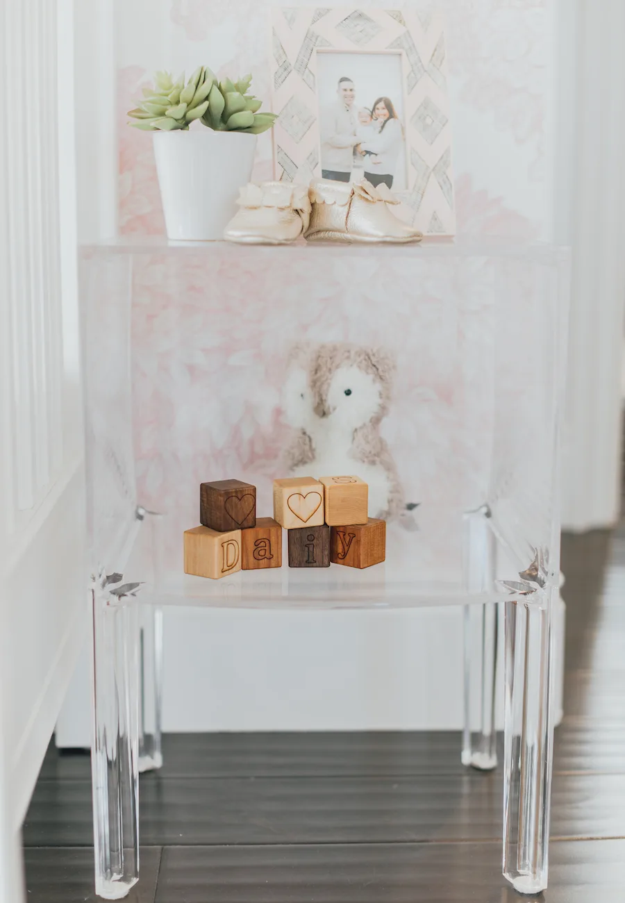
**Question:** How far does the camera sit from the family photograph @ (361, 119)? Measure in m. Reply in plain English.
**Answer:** Looks like 1.5 metres.

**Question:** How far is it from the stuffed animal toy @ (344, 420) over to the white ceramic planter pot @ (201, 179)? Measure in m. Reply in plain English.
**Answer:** 0.3 metres

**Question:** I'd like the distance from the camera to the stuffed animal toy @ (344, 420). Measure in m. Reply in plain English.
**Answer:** 1.5 metres.

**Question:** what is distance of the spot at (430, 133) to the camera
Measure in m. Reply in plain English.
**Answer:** About 1.5 metres from the camera.

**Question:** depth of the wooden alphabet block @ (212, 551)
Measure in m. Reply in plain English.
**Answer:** Its depth is about 1.3 metres.

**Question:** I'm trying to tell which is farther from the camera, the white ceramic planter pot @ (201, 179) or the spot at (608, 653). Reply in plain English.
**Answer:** The spot at (608, 653) is the farther one.

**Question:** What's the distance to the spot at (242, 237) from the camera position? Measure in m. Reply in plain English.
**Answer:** Around 1.3 metres.

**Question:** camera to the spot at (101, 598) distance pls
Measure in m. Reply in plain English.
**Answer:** I'd estimate 1.3 metres.

